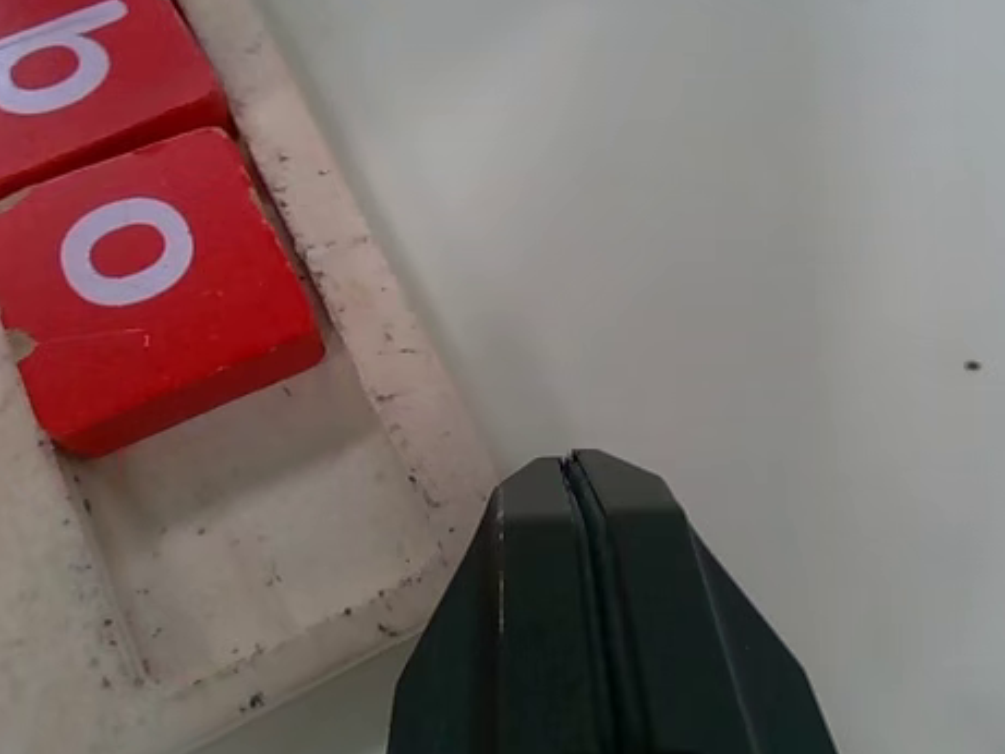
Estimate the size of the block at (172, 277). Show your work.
Actual size ≈ 3.3 cm
Edge pixels: (11, 344), (275, 235)
Size in the image = √((275 - 11)² + (344 - 235)²) = 286 px
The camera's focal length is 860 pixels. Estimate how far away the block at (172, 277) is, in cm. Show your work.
Depth = focal length · actual size / size in the image = 860 · 3.3 / 286 = 9.9 cm
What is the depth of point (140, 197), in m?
0.107
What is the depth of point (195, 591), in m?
0.101
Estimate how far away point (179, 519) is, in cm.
10.5
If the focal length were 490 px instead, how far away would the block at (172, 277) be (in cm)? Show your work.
Depth = focal length · actual size / size in the image = 490 · 3.3 / 286 = 5.7 cm
